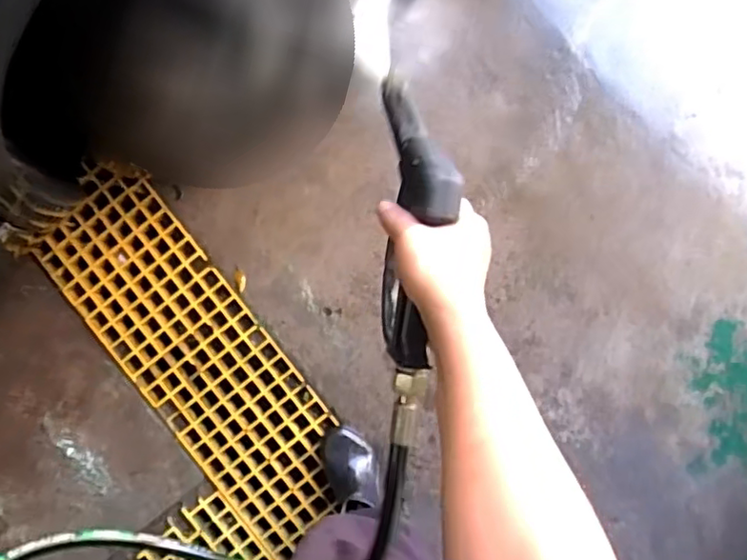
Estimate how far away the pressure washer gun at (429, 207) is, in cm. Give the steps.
Opposite edges: (402, 81), (402, 368)
True span ≈ 25.3 cm
Apparent span = 368 - 81 = 287 px
Focal length ≈ 630 px
Distance from the camera = focal length · true span / apparent span = 630 · 25.3 / 287 = 55.5 cm
